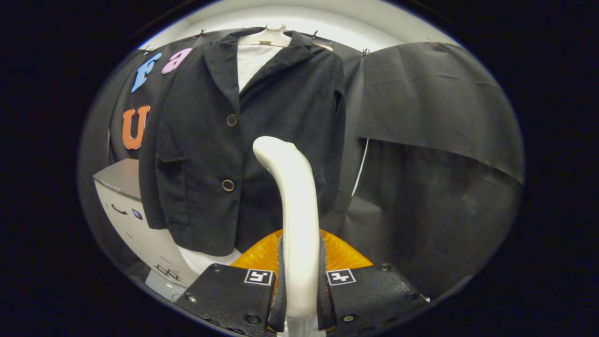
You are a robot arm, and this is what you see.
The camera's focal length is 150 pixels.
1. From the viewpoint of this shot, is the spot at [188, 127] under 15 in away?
yes
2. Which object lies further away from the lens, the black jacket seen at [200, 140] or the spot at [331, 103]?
the spot at [331, 103]
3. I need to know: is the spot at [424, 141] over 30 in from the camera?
no
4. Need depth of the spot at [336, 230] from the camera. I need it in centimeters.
96.3 cm
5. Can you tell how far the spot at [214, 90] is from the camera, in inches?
7.8 in
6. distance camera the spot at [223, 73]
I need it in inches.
7.6 in
